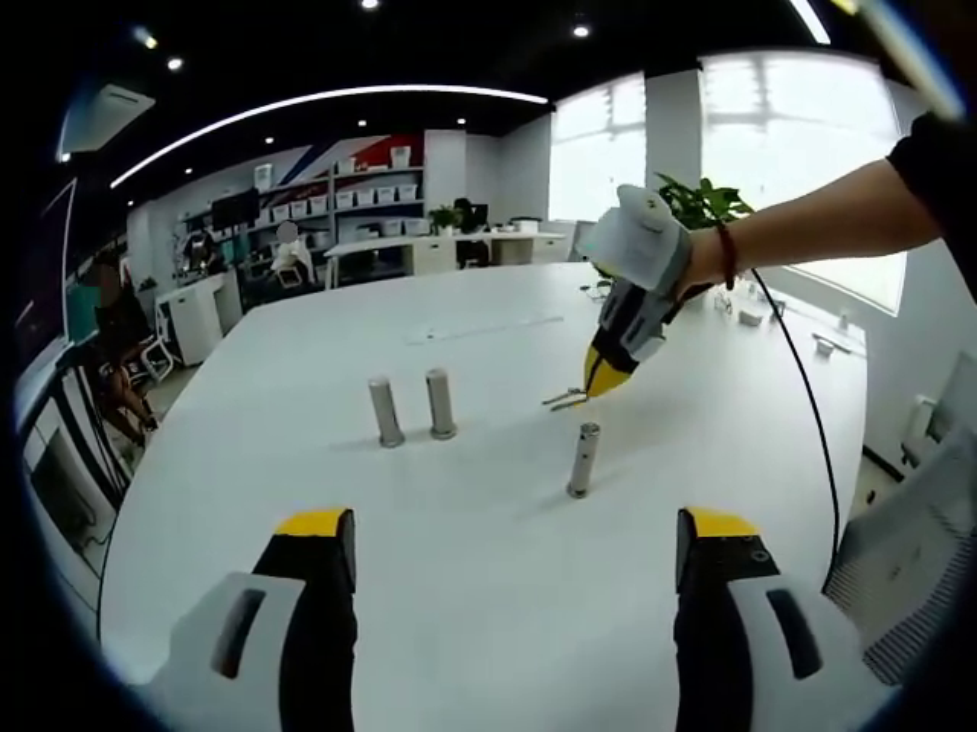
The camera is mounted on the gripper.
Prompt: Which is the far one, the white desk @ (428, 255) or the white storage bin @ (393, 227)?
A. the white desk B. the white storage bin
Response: B

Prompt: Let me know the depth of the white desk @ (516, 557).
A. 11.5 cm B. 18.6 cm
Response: B

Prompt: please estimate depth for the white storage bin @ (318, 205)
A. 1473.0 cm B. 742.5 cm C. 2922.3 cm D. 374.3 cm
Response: D

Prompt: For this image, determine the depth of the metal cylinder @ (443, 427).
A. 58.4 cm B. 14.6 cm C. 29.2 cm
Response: C

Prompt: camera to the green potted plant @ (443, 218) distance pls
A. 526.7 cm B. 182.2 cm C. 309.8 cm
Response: C

